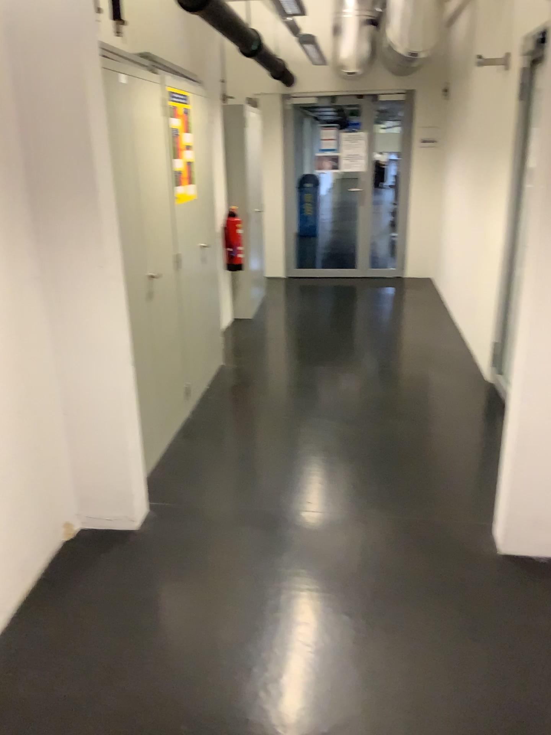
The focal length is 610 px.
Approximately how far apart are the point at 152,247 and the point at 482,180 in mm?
2558

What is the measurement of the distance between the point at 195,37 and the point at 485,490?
3.53 m

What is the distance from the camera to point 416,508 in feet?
9.00

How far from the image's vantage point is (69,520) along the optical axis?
2.62m

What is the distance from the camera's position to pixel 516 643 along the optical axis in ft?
6.60

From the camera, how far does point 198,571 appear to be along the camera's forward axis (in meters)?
2.38

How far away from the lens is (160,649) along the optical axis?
80.0 inches

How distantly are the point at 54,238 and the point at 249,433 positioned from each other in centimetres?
165

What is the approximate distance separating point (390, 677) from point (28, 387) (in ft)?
5.22

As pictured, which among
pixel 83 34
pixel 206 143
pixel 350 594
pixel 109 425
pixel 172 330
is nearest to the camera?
pixel 83 34

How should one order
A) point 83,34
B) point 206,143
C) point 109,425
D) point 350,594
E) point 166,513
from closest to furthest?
point 83,34 → point 350,594 → point 109,425 → point 166,513 → point 206,143

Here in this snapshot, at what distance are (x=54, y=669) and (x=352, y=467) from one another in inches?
64.6

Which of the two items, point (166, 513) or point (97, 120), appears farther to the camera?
point (166, 513)

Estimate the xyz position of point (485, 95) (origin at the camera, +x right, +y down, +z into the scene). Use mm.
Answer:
(1468, -1843, 4254)

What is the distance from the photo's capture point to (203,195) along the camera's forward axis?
159 inches

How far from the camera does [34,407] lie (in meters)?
2.31

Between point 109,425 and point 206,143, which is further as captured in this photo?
point 206,143

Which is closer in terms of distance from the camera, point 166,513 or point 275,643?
point 275,643

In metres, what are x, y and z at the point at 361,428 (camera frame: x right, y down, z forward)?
(0.50, 0.39, 3.52)

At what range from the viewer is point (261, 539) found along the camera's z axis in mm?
2555

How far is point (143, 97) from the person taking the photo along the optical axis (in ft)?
9.49

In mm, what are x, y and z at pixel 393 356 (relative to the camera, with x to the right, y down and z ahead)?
(913, -26, 4688)

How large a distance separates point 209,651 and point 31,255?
5.02 ft
